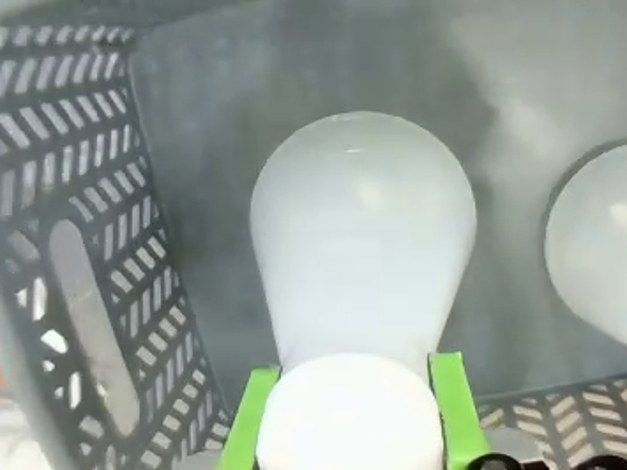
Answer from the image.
What's the z-distance of the spot at (461, 163) from the camera, in centimetres? roughly 26.5 cm
Quick one: the white translucent conical flask at (362, 251) nearer the lens than the spot at (472, 447)? no
Tell me how far into the scene the spot at (151, 454) sits, measured from the camera. [centimetres] roughly 24.1 cm
How far from the white translucent conical flask at (362, 251) is the spot at (506, 297), in centimetres? roughly 13.7 cm
Estimate how far from the lens the spot at (444, 391) is. [centimetres] roughly 13.2 cm
